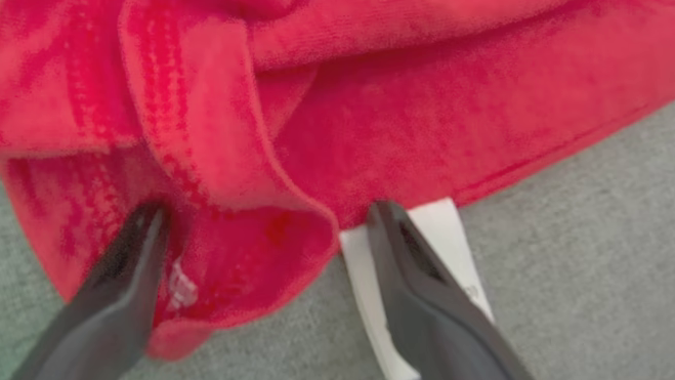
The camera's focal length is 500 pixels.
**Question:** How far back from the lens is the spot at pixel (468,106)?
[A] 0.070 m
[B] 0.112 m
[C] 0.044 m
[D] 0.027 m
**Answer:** B

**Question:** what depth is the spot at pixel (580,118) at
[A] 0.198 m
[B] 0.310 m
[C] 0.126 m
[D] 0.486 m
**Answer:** C

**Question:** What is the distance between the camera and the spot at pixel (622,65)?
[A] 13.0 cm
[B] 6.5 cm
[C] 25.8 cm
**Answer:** A

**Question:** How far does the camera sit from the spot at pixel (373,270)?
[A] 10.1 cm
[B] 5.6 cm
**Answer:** A

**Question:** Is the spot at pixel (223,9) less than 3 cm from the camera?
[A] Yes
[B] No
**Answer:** B

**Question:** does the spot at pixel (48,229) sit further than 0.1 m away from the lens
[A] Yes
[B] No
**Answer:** B

